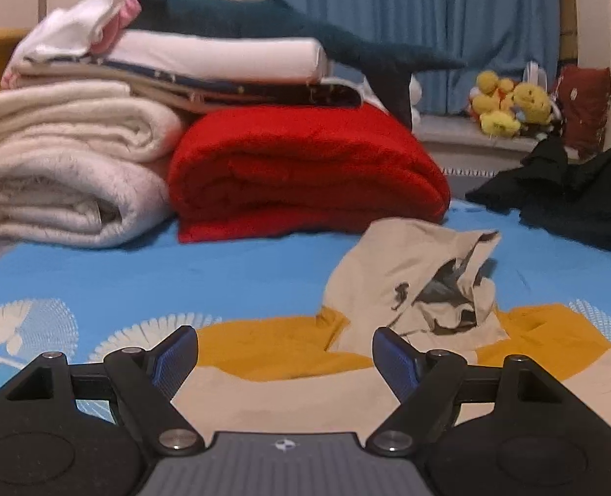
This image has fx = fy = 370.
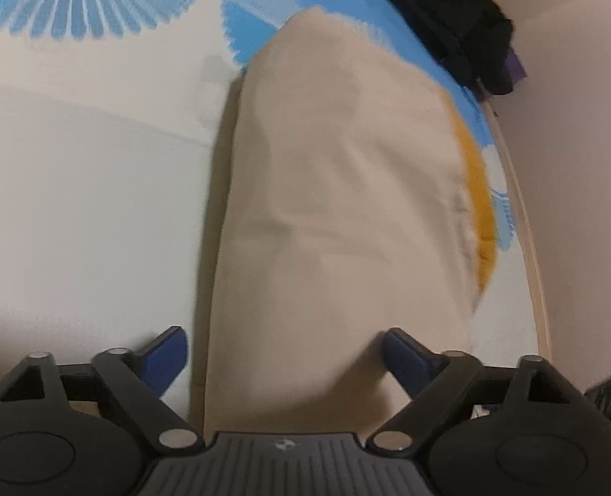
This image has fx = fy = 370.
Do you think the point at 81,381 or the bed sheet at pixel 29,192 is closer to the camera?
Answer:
the point at 81,381
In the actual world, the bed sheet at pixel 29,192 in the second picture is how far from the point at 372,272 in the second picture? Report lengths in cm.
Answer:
around 16.3 cm
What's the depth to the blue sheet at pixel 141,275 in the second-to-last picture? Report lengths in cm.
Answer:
around 57.6 cm
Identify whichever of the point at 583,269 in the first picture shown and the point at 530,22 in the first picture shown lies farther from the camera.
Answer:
the point at 530,22 in the first picture shown
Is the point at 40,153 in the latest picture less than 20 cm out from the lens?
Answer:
yes
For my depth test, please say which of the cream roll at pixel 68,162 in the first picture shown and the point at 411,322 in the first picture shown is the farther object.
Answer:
the cream roll at pixel 68,162 in the first picture shown
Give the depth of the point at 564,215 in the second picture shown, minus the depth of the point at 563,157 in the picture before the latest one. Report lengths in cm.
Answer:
20.8 cm
